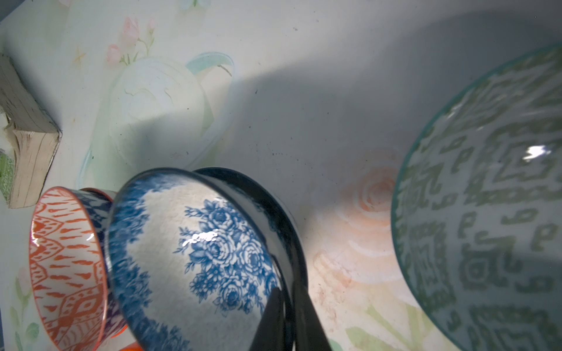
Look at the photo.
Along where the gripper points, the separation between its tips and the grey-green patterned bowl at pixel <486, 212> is 32 mm.
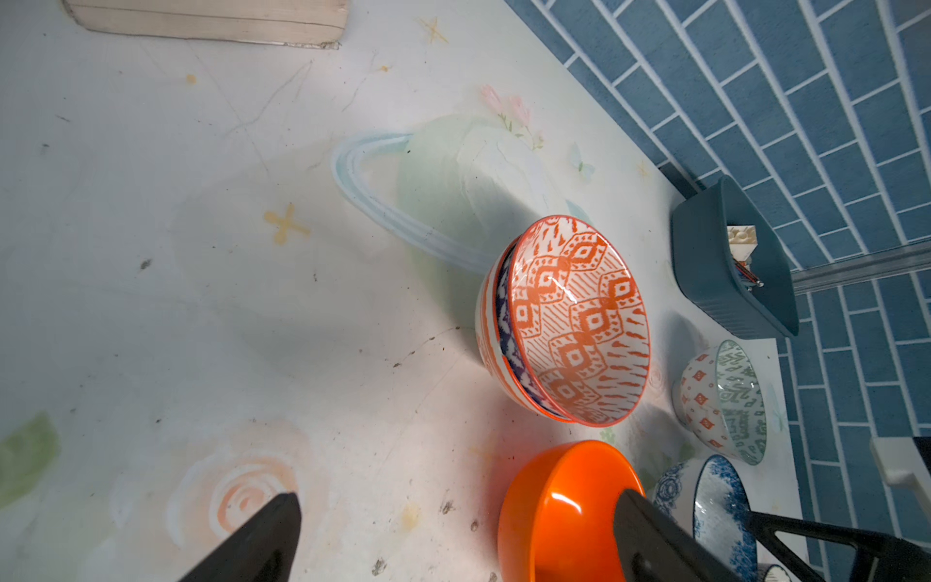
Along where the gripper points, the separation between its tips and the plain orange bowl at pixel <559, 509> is 88 mm.
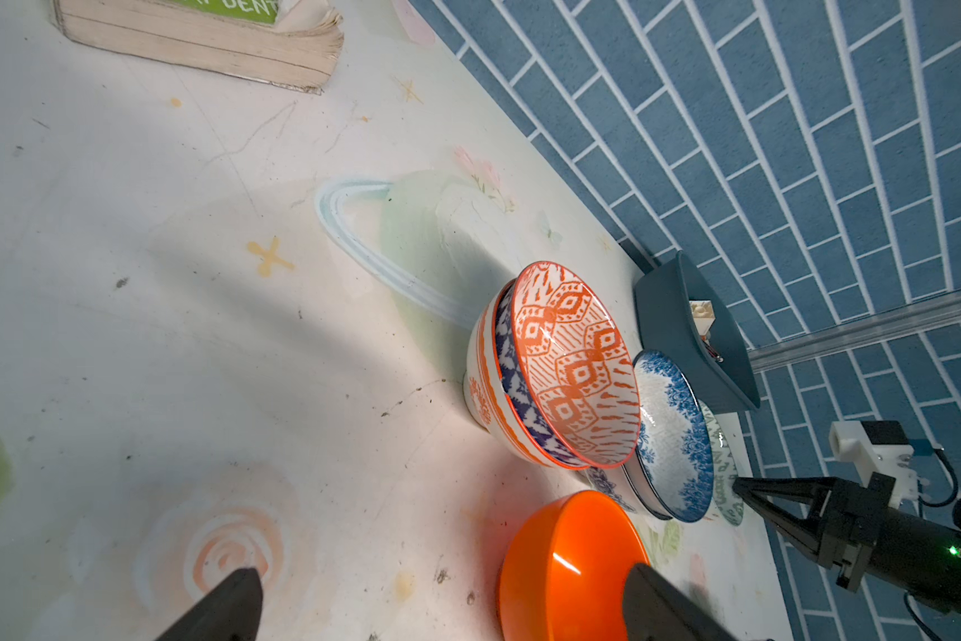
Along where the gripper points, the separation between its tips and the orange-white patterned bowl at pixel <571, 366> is 175 mm.
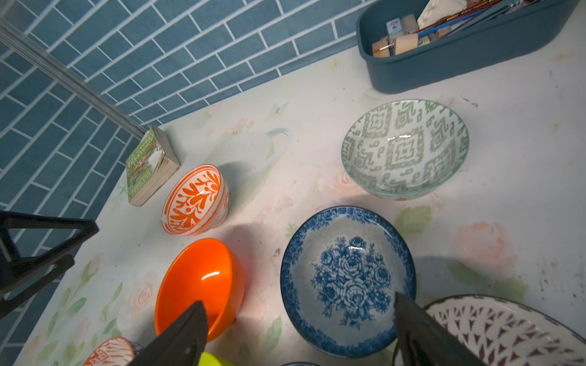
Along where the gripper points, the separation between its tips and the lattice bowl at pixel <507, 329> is 23 mm.
